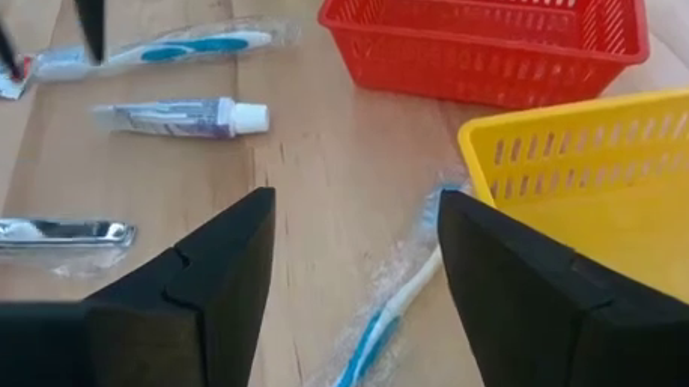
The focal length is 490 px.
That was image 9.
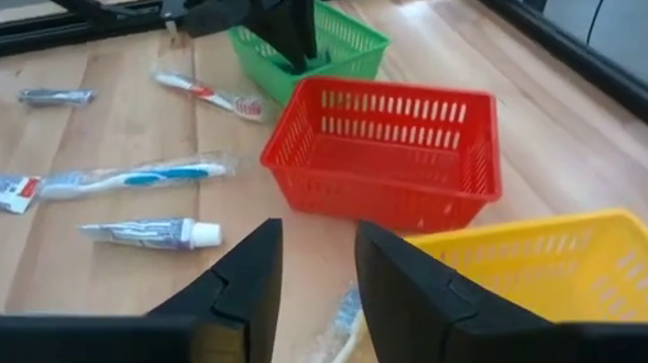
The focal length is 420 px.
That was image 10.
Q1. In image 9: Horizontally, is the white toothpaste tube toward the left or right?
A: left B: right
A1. A

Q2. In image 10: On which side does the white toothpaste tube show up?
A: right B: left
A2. B

